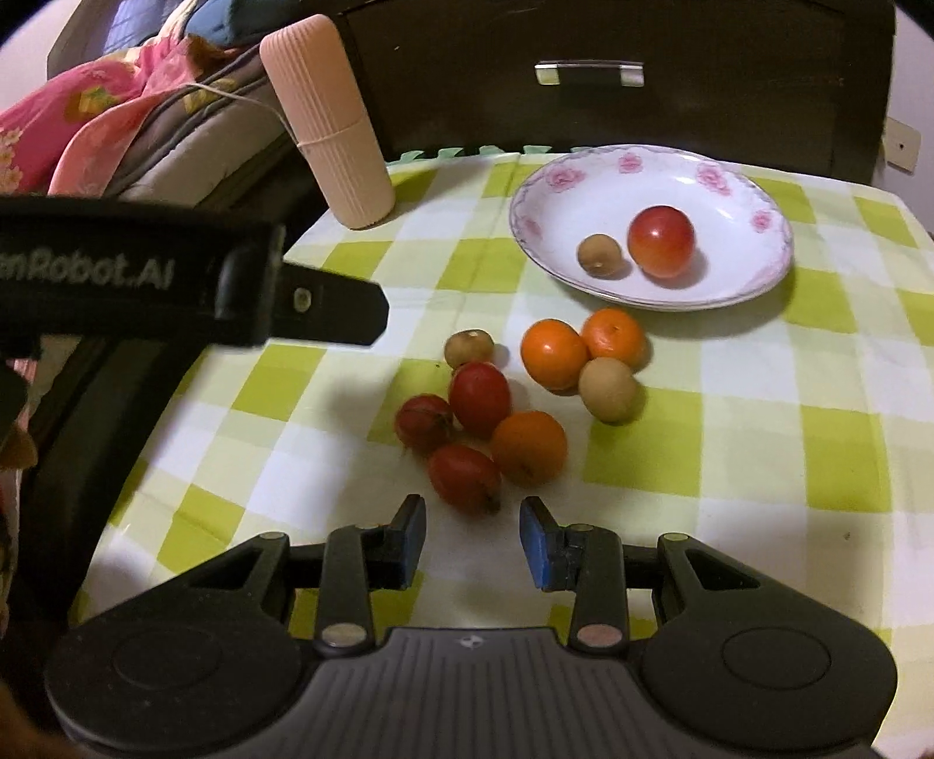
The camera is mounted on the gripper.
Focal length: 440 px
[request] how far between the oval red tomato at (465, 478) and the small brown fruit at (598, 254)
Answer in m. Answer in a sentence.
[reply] Measured point to point, the oval red tomato at (465, 478) and the small brown fruit at (598, 254) are 0.148 meters apart.
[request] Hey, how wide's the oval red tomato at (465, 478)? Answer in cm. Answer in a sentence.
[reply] In reality, the oval red tomato at (465, 478) is 3.0 centimeters wide.
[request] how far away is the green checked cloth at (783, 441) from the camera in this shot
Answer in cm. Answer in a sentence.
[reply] The green checked cloth at (783, 441) has a depth from the camera of 16.9 centimeters.
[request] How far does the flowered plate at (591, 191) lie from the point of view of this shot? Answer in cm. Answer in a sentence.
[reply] The z-distance from the camera to the flowered plate at (591, 191) is 28.1 centimeters.
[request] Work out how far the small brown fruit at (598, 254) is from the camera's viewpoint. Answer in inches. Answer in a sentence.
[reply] The small brown fruit at (598, 254) sits 9.1 inches from the camera.
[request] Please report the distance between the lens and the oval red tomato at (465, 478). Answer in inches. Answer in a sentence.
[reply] Along the camera's viewing axis, the oval red tomato at (465, 478) is 7.0 inches out.
